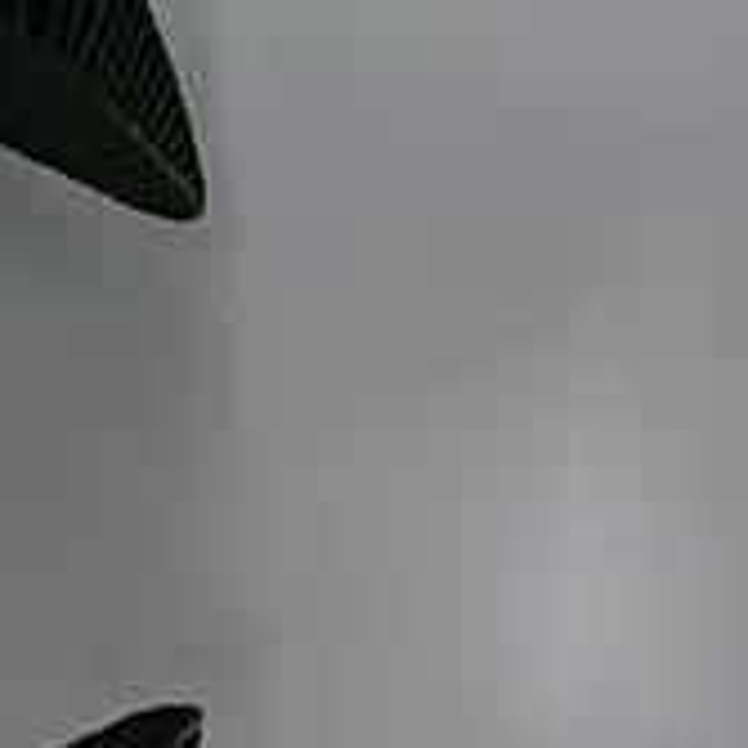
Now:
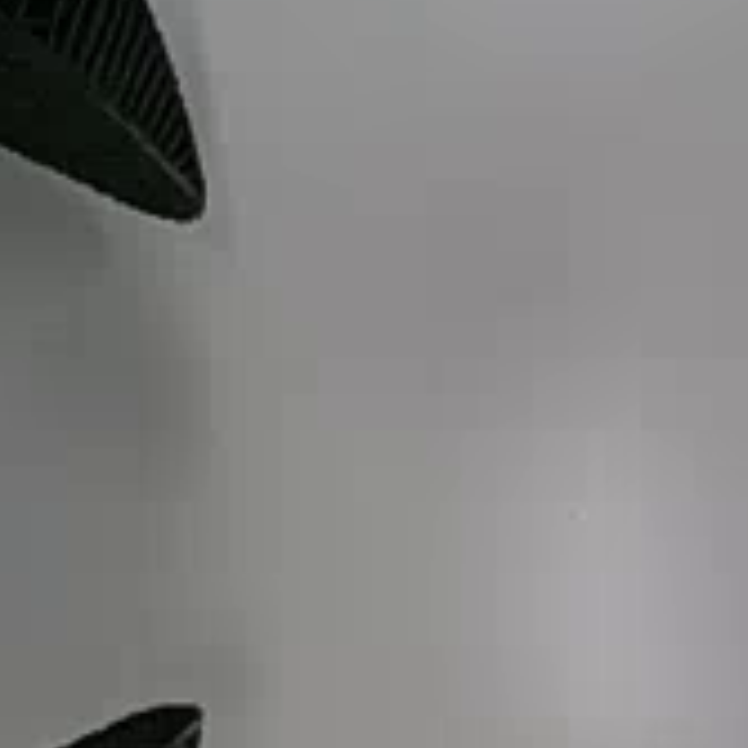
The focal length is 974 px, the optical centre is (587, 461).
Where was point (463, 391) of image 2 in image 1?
[450, 380]
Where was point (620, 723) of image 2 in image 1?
[584, 716]
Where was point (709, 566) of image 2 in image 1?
[682, 567]
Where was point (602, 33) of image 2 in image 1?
[609, 37]
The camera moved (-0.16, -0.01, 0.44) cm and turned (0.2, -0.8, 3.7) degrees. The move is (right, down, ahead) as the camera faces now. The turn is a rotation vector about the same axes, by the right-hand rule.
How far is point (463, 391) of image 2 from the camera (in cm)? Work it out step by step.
Same point in image 1: (450, 380)
Lens distortion: small
Without the rotation = (450, 380) rotated by (-0.2, 0.8, -3.7) degrees = (459, 392)
Disparity in x = 459 - 463 = -4 px, too small to triangulate
Estimated depth ~ 24.6 cm
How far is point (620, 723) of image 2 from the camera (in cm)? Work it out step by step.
Same point in image 1: (584, 716)
Lens distortion: small
Without the rotation = (584, 716) rotated by (-0.2, 0.8, -3.7) degrees = (614, 719)
Disparity in x = 614 - 620 = -6 px, too small to triangulate
Estimated depth ~ 32.6 cm
